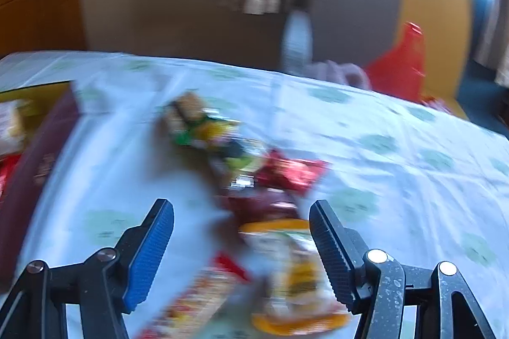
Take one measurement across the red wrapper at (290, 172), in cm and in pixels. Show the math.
True span ≈ 5.5 cm
Edges: (263, 166), (316, 179)
Apparent span = √((316 - 263)² + (179 - 166)²) = 55 px
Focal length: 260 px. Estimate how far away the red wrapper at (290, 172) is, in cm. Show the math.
Distance from the camera = focal length × true span / apparent span = 260 × 5.5 / 55 = 26.0 cm
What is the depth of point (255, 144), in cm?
27.8
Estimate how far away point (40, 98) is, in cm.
30.4
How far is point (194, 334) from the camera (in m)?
0.13
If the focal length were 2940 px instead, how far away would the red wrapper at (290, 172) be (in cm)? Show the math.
Distance from the camera = focal length × true span / apparent span = 2940 × 5.5 / 55 = 294.0 cm
